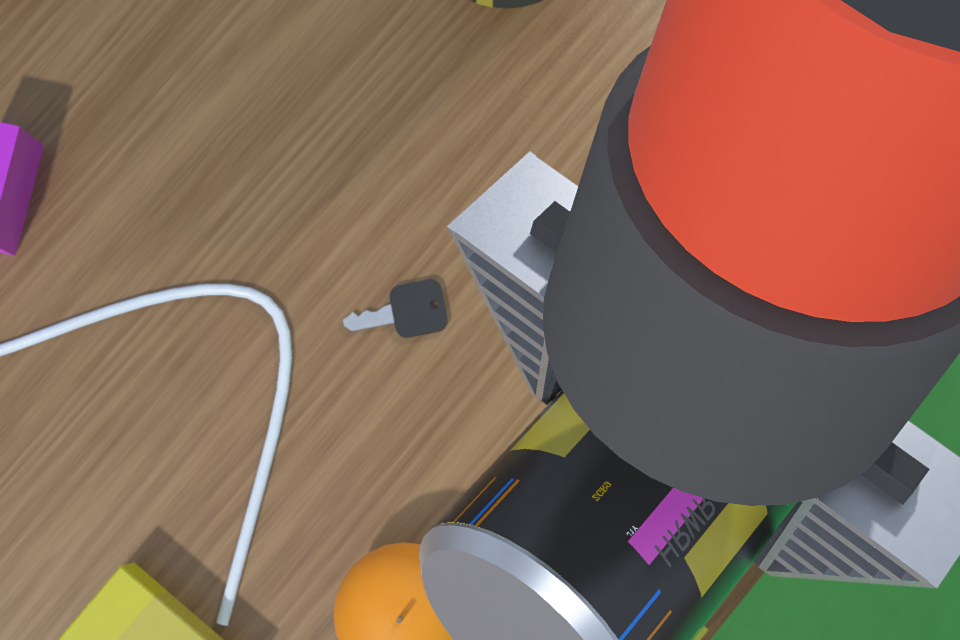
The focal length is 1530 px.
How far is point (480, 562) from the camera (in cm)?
35.2
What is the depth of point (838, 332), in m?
0.273
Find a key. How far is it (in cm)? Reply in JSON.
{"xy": [407, 311], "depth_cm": 70.5}
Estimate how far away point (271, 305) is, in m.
0.704
